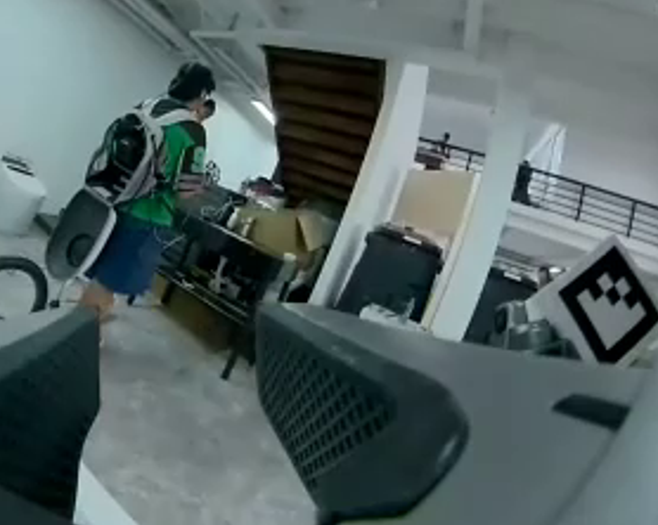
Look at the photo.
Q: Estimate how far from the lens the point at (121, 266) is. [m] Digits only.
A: 1.552
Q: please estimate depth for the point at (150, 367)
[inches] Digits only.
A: 77.9
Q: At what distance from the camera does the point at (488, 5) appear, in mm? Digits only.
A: 2159
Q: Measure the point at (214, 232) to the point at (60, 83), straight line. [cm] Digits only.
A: 221.6
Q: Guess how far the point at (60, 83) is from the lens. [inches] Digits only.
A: 96.3
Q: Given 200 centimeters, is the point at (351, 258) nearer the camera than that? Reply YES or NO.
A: NO
